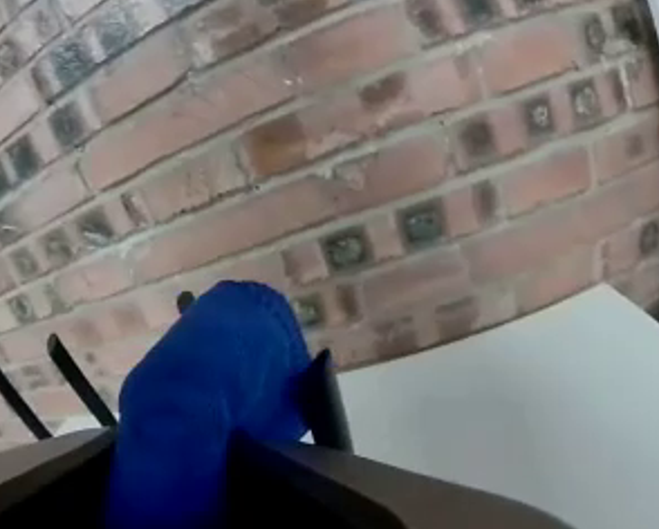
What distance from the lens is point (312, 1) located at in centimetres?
28.8

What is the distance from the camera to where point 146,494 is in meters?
0.07

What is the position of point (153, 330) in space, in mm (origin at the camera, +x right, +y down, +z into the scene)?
(-223, 91, 396)

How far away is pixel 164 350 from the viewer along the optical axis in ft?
0.30

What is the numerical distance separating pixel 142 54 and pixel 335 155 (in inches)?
8.93

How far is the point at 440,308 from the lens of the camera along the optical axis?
42.2 centimetres

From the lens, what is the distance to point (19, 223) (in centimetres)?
31.6

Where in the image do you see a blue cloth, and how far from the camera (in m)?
[198,406], 0.083 m

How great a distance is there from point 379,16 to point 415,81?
70 millimetres

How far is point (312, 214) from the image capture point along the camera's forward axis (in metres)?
0.36

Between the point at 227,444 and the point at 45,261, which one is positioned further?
the point at 45,261

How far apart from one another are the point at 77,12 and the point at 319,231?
1.207 feet

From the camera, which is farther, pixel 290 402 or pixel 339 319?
pixel 339 319

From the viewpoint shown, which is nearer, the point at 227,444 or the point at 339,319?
the point at 227,444

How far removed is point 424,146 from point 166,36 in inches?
11.13

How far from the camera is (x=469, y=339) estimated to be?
0.43 meters

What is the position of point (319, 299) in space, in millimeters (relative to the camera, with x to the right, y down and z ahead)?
(-11, 40, 400)

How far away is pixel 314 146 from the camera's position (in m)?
0.34
